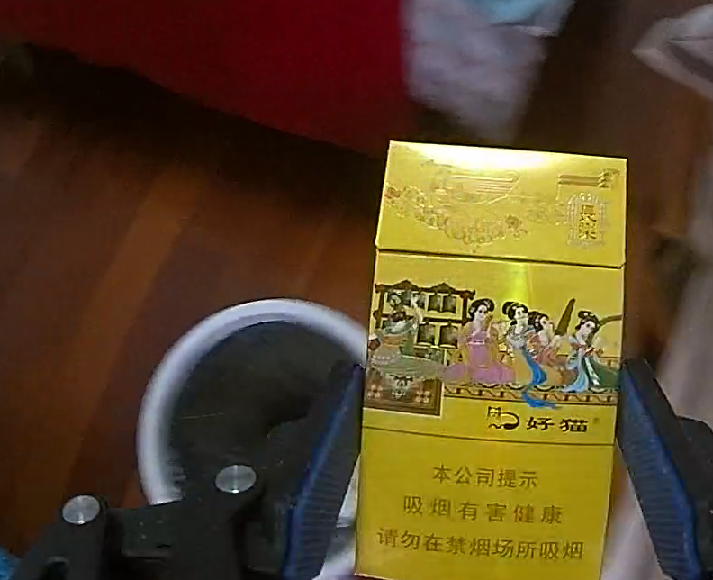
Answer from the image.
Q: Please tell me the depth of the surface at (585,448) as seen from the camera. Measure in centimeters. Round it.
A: around 10 centimeters
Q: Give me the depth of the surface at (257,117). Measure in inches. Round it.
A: around 33 inches
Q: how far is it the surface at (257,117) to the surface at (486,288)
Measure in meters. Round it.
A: around 0.79 meters
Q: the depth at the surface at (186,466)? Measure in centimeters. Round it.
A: around 49 centimeters
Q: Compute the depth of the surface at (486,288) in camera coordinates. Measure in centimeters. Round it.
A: around 11 centimeters
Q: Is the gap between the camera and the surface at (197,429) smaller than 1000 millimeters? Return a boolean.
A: true
